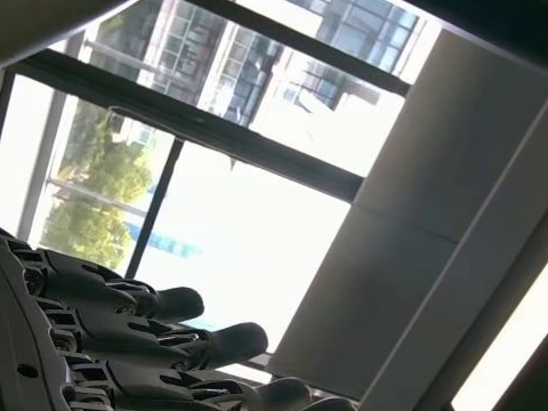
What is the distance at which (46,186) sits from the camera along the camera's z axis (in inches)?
78.50

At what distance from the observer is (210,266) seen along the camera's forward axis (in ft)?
6.72

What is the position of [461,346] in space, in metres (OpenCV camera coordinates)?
(0.709, 0.536, 1.886)

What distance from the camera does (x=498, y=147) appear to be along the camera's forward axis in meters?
1.77

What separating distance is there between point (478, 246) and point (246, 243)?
2.882 feet

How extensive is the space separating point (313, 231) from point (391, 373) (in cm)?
63.5

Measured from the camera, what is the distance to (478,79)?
1724 mm

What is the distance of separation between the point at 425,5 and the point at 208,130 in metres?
1.55

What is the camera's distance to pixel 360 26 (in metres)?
1.90

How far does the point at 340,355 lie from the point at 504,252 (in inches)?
28.24

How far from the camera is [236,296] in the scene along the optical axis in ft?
6.86

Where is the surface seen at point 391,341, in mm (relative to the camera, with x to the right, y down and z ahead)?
(456, 537, 1939)

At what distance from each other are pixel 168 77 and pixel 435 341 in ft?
4.75

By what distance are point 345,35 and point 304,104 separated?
0.962 ft

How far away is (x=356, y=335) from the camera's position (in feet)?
6.35

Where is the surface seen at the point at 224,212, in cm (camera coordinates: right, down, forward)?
(-20.5, 3.1, 199.4)

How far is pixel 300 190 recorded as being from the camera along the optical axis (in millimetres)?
1983

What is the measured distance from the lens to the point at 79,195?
200.9 centimetres
